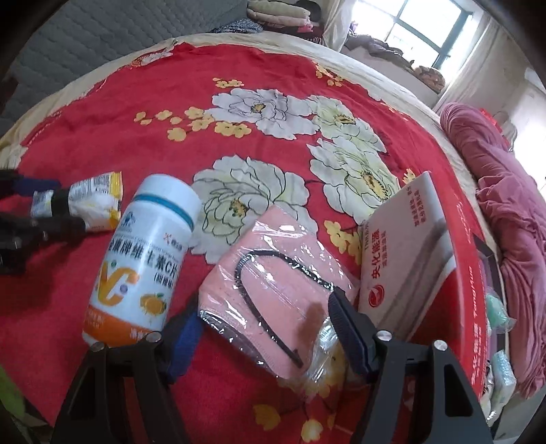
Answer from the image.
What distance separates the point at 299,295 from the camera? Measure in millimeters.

123 mm

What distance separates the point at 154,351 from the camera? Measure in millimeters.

63 mm

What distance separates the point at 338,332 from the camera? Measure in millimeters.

95 mm

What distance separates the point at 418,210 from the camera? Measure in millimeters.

112 mm

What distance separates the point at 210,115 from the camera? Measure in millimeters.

219 mm

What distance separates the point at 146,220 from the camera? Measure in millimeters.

96 mm

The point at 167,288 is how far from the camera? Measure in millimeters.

92 mm

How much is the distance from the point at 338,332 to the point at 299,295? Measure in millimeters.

35 mm

